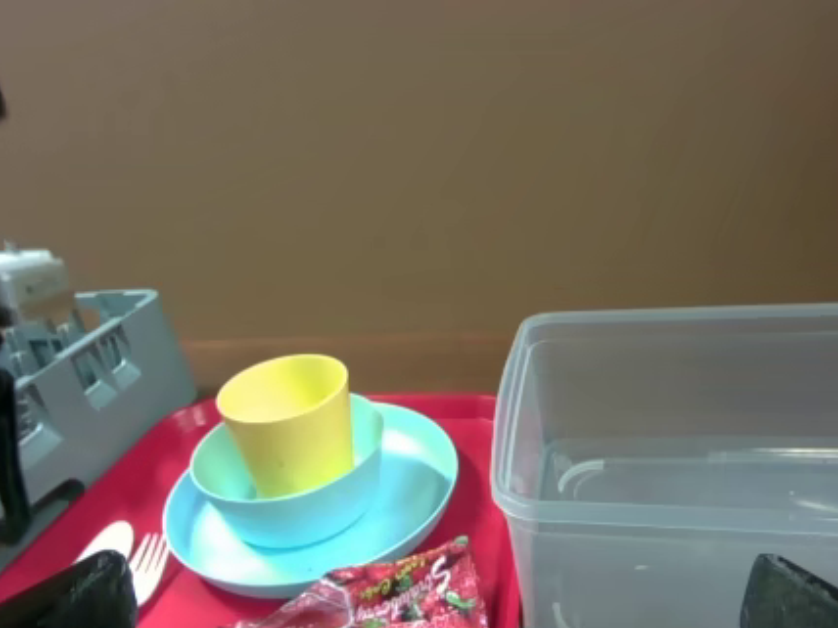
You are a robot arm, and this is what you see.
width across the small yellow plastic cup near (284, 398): 7 cm.
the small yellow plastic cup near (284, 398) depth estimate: 38 cm.
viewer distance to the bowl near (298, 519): 35 cm.
